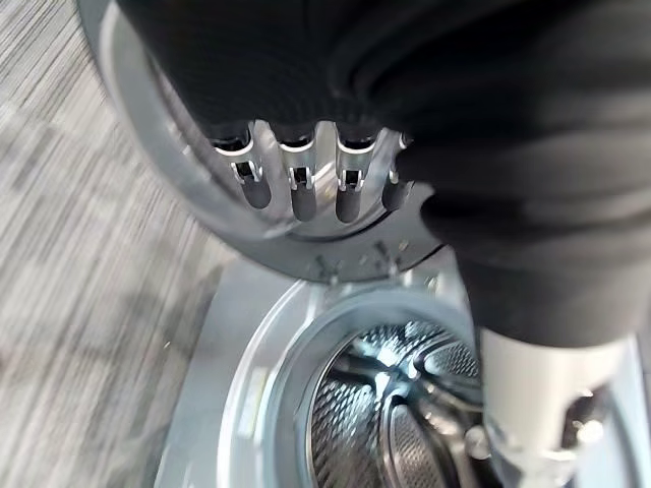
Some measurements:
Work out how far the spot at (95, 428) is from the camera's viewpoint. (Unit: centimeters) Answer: 48.9 centimetres from the camera.
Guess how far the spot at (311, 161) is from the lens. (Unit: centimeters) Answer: Roughly 14.9 centimetres from the viewpoint.
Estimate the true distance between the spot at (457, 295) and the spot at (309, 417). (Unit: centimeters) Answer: Roughly 28.0 centimetres.
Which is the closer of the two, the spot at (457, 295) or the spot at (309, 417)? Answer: Looks like the spot at (457, 295).
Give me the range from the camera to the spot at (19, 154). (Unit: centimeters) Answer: It's 46.1 centimetres away.
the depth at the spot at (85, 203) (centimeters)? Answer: The camera is 51.6 centimetres from the spot at (85, 203).
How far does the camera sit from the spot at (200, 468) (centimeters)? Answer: About 45.5 centimetres from the camera.
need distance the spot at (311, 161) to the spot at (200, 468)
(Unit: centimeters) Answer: Best guess: 49.0 centimetres.
